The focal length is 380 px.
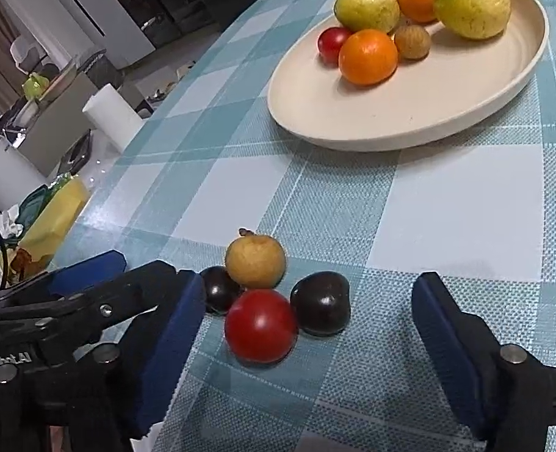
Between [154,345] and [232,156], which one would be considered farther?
[232,156]

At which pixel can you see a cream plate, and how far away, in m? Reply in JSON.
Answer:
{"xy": [412, 105], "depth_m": 0.204}

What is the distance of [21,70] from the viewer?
3.27 metres

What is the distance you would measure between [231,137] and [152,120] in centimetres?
18.8

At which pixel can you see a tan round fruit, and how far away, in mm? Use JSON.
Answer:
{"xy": [256, 260], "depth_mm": 170}

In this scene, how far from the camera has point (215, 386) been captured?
170 mm

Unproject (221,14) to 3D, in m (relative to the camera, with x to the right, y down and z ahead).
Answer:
(-0.373, -1.295, 2.054)

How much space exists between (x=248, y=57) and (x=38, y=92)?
1.18 m

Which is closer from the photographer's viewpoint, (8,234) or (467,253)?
(467,253)

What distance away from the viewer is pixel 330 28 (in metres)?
0.26

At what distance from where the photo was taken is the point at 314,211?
204mm

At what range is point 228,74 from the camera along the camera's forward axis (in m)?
0.39

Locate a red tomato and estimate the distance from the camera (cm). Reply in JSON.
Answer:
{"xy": [260, 326], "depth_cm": 14.6}

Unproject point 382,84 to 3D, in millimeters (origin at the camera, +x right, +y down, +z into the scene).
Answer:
(69, -93, 230)

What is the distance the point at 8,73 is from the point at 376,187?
5069 mm

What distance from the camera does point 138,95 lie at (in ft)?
5.56

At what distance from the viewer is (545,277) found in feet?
0.38

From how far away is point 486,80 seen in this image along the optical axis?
0.18 metres

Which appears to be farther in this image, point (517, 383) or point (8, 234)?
point (8, 234)

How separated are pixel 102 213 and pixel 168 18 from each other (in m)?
2.62
